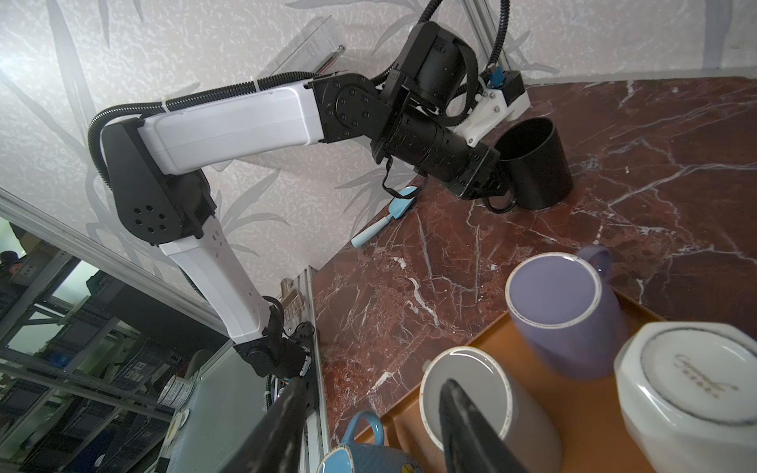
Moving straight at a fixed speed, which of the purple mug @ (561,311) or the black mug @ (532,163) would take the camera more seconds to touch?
the black mug

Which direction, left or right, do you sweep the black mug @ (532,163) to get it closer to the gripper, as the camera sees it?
left

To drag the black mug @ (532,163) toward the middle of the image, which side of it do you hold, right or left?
left

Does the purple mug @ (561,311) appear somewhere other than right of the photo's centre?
no

